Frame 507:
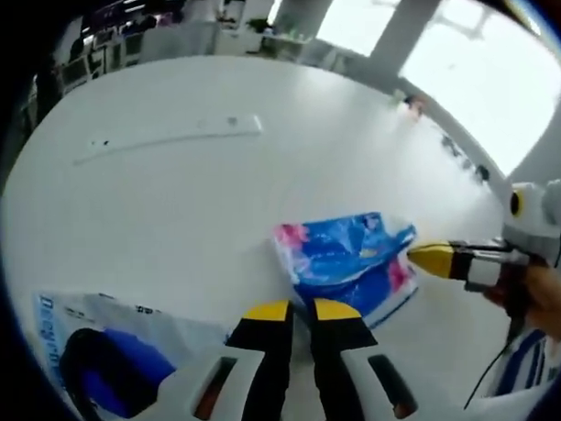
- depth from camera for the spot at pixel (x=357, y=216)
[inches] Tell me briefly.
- Close to 7.6 in.
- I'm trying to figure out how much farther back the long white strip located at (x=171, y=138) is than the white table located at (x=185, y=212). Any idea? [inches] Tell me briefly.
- 2.1 in, approximately.
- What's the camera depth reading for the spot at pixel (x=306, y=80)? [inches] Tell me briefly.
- Looks like 19.8 in.
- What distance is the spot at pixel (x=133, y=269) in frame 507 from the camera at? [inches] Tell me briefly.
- 4.7 in, roughly.
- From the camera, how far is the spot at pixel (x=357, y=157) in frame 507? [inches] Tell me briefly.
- Maybe 11.3 in.
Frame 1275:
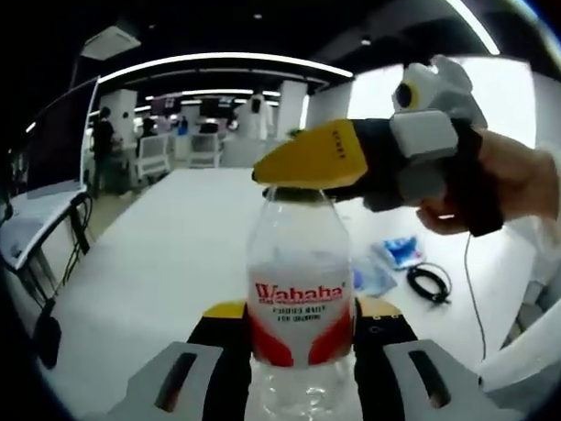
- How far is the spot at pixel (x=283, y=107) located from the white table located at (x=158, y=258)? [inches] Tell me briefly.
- Straight line: 216.0 in.
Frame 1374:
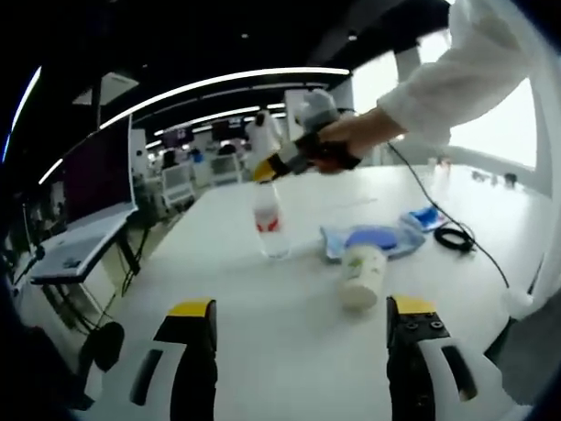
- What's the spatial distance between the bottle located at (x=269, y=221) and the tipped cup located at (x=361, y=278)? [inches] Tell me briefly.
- About 7.3 in.
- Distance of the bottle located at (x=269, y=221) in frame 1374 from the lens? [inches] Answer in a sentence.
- That's 13.5 in.
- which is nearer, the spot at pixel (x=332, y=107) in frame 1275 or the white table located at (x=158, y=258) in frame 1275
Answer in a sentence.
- The white table located at (x=158, y=258) in frame 1275 is nearer the lens.
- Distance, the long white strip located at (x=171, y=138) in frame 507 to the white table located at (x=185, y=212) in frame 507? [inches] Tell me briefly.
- Roughly 4.9 in in a straight line.
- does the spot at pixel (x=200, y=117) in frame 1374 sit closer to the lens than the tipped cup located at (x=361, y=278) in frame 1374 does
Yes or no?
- no
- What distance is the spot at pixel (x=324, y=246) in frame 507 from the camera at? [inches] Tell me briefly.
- Around 6.0 in.
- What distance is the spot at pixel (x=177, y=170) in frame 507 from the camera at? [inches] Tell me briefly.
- Close to 7.3 in.
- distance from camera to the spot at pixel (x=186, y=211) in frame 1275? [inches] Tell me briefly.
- About 20.9 in from the camera.
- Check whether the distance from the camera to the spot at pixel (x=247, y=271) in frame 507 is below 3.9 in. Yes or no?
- no
